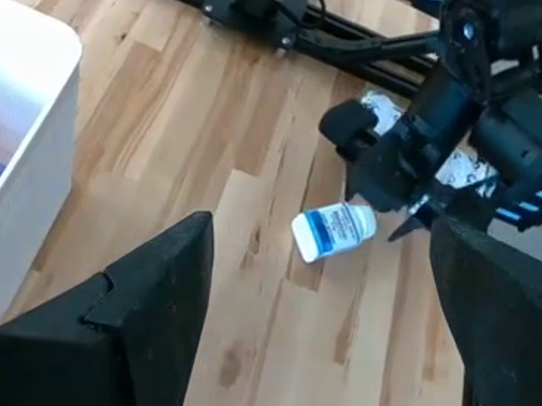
**Question:** How far to the left or right of where the gripper is pointing is the white pill bottle, in cm? A rough figure will do. Return JSON. Use signs: + is left.
**Answer:** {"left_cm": -4}

**Question:** would 20 centimetres of forward travel leave the gripper short of the white pill bottle
Return JSON.
**Answer:** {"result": true}

